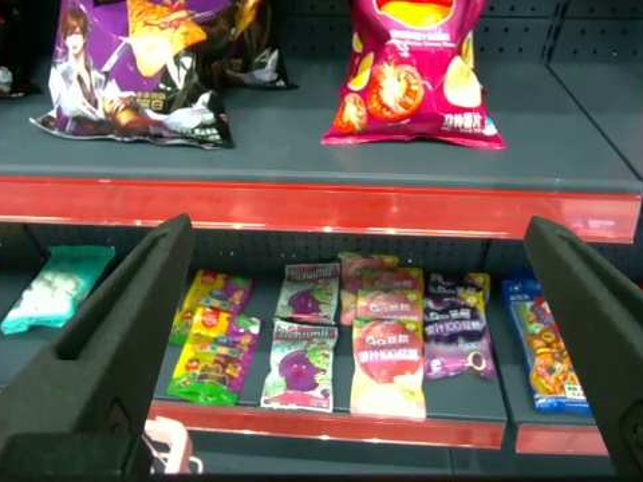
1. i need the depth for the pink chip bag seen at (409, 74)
Its depth is about 38.5 centimetres.
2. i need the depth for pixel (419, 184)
Its depth is about 37.1 centimetres.
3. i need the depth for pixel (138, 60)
Its depth is about 38.9 centimetres.
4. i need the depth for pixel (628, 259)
Its depth is about 80.0 centimetres.
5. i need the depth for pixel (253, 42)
Its depth is about 48.9 centimetres.
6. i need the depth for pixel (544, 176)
Its depth is about 37.6 centimetres.
